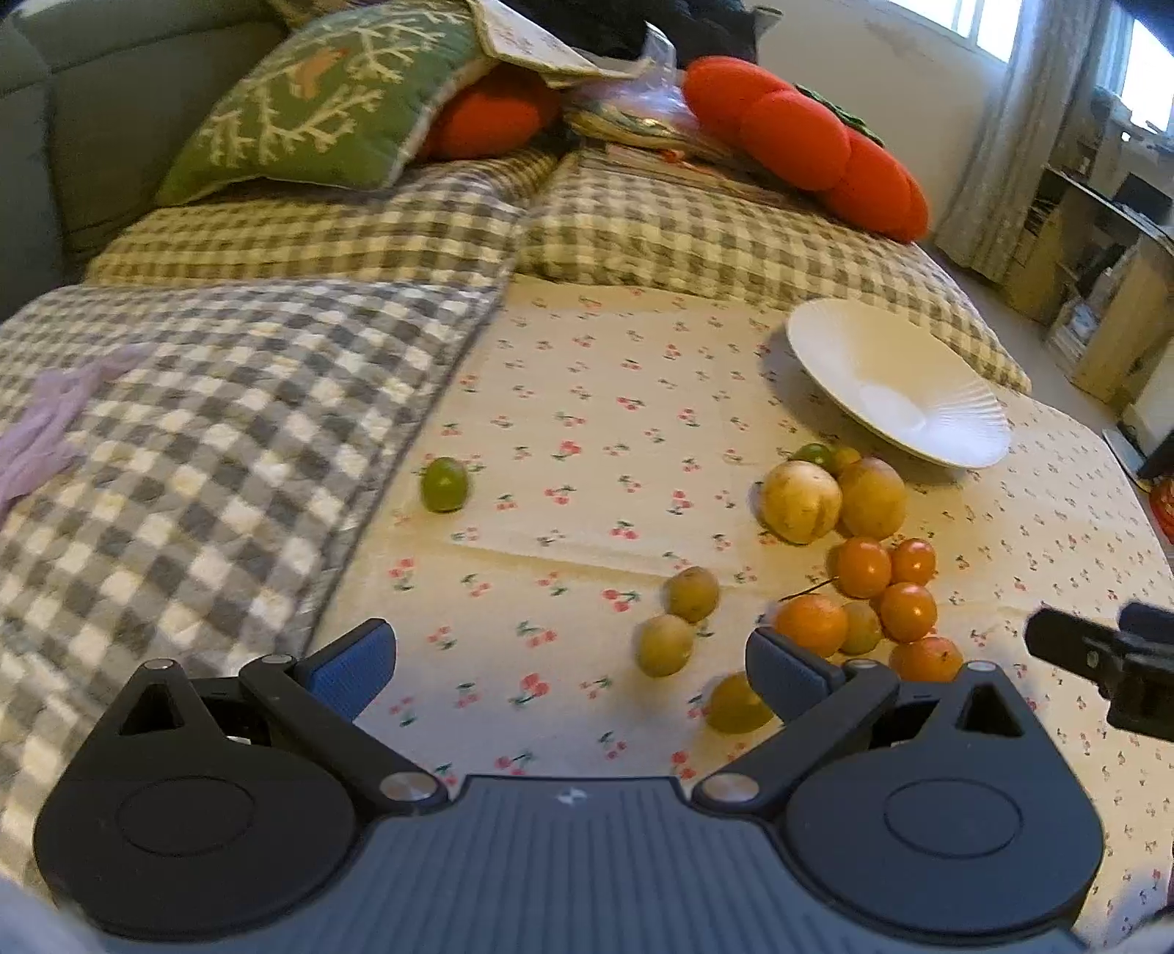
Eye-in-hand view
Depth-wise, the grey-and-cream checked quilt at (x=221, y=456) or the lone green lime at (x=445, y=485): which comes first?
The grey-and-cream checked quilt.
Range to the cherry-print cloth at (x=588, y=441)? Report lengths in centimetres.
34.7 cm.
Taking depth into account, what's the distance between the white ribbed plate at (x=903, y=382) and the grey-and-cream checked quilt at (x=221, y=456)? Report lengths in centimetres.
51.2 cm.
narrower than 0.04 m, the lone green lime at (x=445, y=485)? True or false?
True.
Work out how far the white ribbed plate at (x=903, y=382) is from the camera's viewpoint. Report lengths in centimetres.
41.6 cm.
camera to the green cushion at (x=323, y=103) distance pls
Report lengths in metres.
0.374 m.
